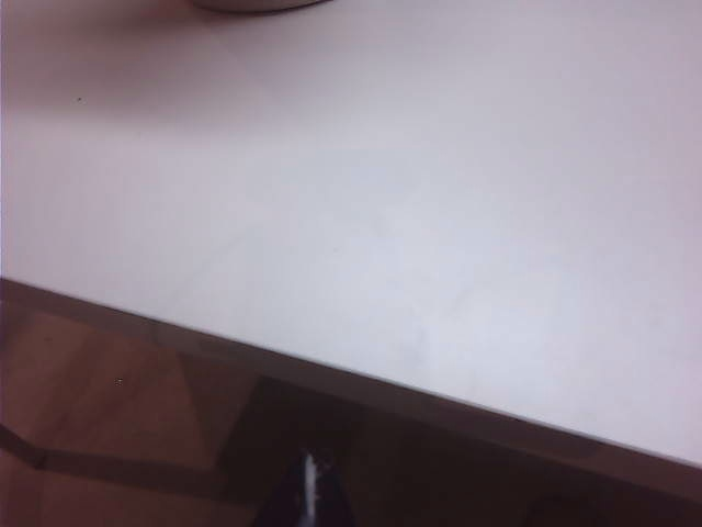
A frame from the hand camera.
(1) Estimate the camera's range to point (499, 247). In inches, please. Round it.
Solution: That's 9 in.
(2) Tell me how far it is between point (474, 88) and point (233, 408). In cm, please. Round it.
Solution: Around 89 cm, point to point.
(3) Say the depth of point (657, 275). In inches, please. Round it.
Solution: Its depth is about 8 in.
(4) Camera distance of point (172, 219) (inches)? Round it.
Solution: The camera is 10 in from point (172, 219).
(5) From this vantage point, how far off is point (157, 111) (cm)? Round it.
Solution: Around 32 cm.
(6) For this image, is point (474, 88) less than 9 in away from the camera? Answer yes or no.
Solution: No.
